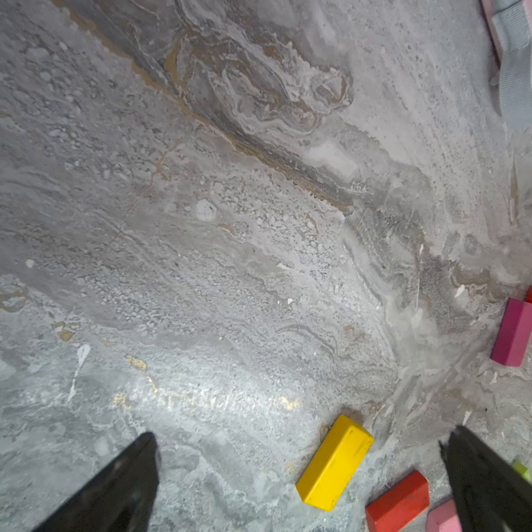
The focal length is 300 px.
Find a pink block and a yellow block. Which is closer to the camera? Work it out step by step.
Pink block: pixel (519, 316), depth ≈ 27.8 cm
Yellow block: pixel (345, 446), depth ≈ 21.1 cm
Compare the depths: 21.1 < 27.8
Closer to the camera: yellow block
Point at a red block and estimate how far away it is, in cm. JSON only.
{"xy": [404, 501], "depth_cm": 25.6}
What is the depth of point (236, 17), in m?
0.14
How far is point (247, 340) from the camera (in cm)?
17.8
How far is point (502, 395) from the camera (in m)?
0.32
